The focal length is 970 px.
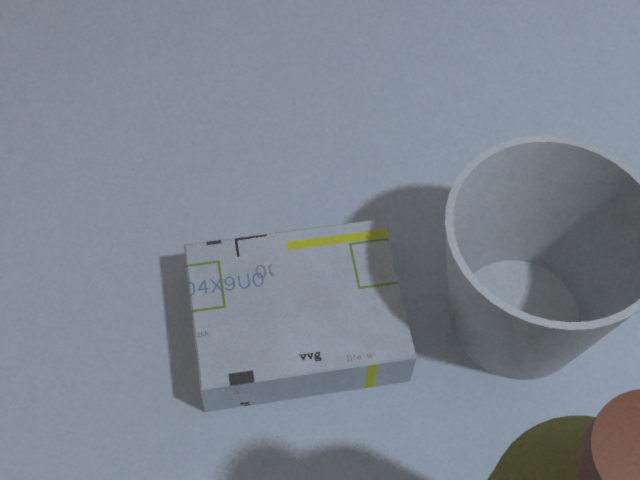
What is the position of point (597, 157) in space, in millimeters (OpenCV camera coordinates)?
(110, -33, 384)

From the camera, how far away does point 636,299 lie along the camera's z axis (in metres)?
0.36

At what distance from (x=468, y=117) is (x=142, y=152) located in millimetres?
162

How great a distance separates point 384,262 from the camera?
0.41 m

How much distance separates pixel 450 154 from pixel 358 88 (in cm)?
6.0

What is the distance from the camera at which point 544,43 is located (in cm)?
51.4

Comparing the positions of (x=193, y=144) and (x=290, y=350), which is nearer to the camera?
(x=290, y=350)

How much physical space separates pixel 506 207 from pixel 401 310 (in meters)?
0.06

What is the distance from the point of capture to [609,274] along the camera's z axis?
404 mm

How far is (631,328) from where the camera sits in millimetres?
430

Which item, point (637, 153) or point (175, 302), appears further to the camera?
point (637, 153)

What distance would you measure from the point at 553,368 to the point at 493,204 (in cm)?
7.2

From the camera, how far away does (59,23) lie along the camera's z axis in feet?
1.68

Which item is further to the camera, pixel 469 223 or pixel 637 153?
pixel 637 153

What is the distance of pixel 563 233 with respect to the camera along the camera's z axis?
42.0 centimetres

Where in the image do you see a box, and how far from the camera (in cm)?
[297, 314], 40.1 cm

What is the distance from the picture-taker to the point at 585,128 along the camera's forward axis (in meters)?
0.49

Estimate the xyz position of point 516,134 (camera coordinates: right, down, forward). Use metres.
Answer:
(0.098, -0.052, 0.483)
